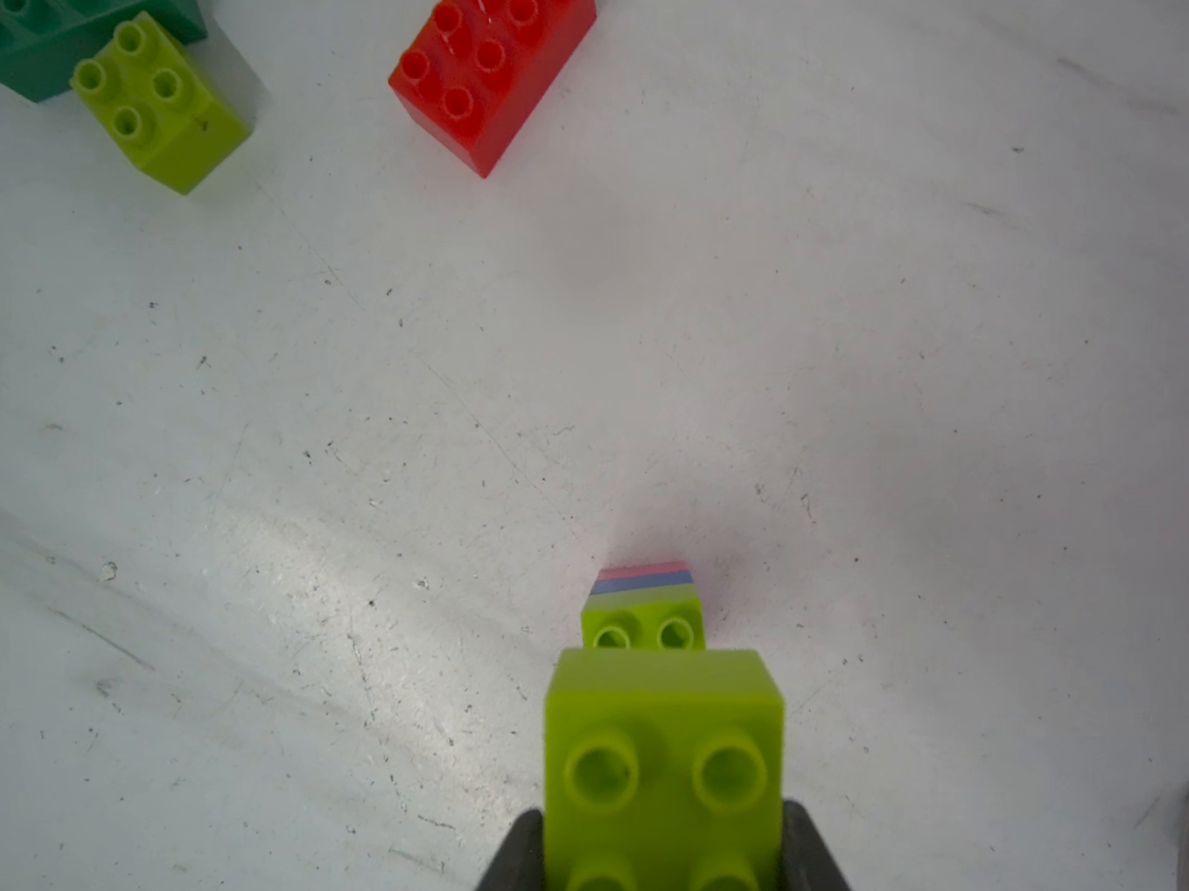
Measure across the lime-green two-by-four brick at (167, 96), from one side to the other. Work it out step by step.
Actual size ≈ 3.2 cm
Opposite edges: (115, 140), (198, 72)
Apparent size = sqrt((198 - 115)^2 + (140 - 72)^2) = 107 px
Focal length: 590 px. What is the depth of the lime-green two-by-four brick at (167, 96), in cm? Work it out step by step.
Depth = focal length * actual size / apparent size = 590 * 3.2 / 107 = 17.6 cm
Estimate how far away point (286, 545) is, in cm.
20.9
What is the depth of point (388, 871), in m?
0.216
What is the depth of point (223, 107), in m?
0.187
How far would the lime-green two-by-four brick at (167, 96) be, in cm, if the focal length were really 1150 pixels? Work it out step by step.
Depth = focal length * actual size / apparent size = 1150 * 3.2 / 107 = 34.4 cm
